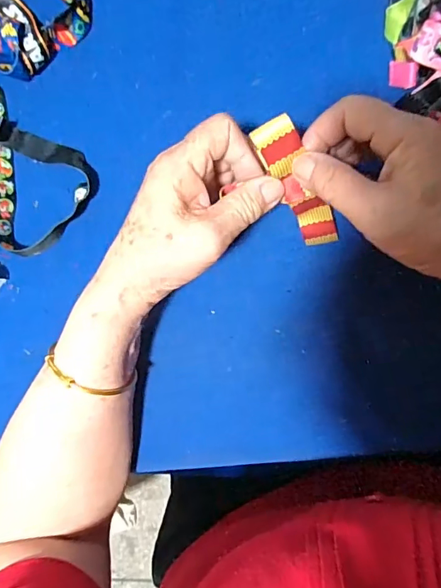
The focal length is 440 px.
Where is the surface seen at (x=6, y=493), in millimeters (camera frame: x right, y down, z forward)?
(-149, 139, 308)

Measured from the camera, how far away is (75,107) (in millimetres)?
374

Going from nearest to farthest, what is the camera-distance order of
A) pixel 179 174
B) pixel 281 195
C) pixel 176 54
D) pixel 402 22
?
pixel 179 174 < pixel 281 195 < pixel 402 22 < pixel 176 54

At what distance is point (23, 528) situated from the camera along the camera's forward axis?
30.5 centimetres

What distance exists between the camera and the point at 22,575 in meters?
0.282

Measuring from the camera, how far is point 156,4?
370mm

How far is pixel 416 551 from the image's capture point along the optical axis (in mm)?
247

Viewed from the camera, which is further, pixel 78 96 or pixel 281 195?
pixel 78 96

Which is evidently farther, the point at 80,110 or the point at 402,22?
the point at 80,110

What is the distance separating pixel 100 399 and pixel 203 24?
0.308m

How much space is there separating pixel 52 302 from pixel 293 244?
209mm

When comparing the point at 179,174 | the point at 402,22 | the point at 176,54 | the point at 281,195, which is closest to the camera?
the point at 179,174

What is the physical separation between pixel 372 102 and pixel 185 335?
0.211 m

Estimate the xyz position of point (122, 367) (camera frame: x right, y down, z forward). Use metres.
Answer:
(-0.069, 0.052, 0.311)

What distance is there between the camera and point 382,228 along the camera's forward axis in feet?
0.811

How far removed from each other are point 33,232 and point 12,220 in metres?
0.019

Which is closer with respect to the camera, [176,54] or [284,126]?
[284,126]

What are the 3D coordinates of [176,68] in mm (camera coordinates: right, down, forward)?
(-37, -187, 366)

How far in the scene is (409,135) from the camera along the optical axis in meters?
0.242

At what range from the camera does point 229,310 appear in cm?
35.6

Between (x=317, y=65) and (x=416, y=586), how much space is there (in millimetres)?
354

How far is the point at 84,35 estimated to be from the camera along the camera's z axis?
0.375 metres

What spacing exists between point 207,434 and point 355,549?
0.136 m
